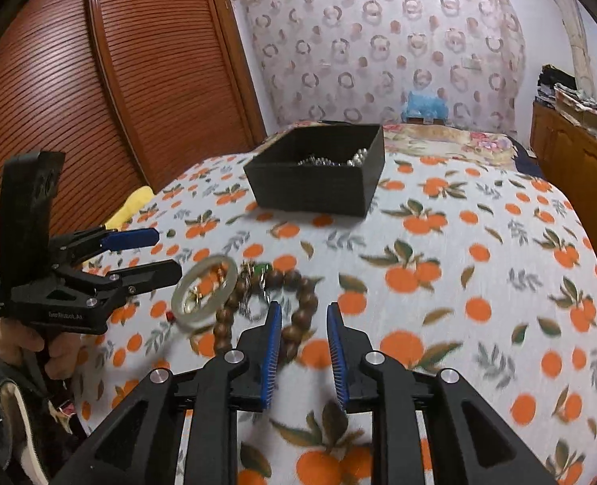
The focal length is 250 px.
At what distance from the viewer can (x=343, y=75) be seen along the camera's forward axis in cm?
170.8

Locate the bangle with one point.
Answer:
(231, 280)

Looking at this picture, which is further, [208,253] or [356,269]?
[208,253]

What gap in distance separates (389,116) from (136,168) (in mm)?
1892

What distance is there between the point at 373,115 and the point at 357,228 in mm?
2038

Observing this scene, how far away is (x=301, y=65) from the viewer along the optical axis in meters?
1.765

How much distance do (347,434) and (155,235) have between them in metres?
0.231

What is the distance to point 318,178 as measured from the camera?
8.81 inches

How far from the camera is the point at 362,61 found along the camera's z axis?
156.0cm

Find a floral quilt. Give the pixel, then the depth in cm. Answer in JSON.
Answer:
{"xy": [446, 140], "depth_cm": 101.7}

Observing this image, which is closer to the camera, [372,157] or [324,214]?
[372,157]

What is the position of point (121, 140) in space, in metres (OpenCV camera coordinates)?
(-0.691, -0.401, 0.720)

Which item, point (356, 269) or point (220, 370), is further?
point (356, 269)

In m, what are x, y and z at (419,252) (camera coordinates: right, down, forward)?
(0.099, 0.008, 0.187)

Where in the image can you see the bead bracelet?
[306, 296]

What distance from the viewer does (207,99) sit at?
1030 mm

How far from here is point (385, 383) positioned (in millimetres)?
63

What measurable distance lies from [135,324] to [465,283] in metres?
0.295

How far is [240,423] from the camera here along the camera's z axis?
11.9cm

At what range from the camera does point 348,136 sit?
0.995 feet
